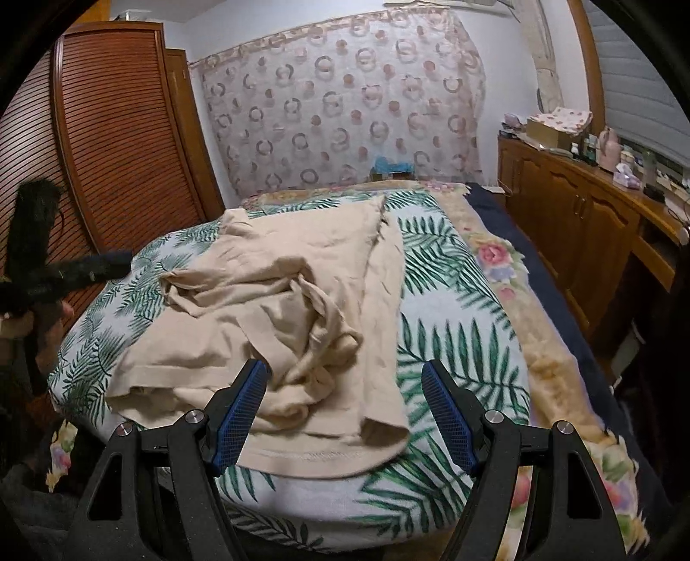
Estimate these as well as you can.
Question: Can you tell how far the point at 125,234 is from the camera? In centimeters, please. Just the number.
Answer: 77.9

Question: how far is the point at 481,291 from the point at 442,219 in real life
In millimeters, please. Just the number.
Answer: 166

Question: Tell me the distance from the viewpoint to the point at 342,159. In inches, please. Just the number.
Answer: 74.3

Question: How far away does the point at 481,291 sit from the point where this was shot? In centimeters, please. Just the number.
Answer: 24.4

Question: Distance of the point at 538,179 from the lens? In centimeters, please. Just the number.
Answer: 117.7

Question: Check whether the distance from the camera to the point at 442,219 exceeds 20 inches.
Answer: nope

